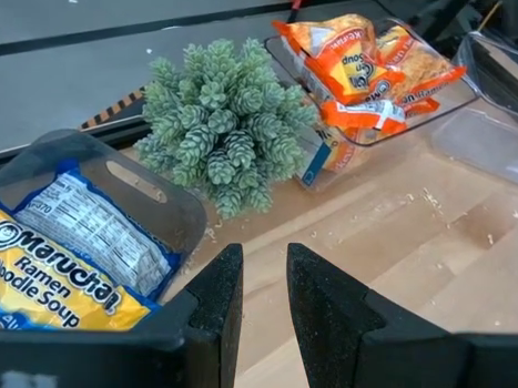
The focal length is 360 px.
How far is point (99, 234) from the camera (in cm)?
27.1
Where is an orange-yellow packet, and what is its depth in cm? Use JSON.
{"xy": [333, 44], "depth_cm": 35.3}
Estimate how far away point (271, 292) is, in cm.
33.5
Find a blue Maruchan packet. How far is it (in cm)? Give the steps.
Pixel: (69, 211)
Edge pixels: (43, 188), (161, 293)
Apparent span = sqrt((161 - 43)^2 + (293 - 188)^2) = 158 px
Actual span: about 12.4 cm
Depth = focal length * actual span / apparent span = 360 * 12.4 / 158 = 28.3 cm
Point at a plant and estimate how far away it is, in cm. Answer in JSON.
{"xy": [222, 113], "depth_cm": 26.9}
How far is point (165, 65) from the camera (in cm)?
29.3
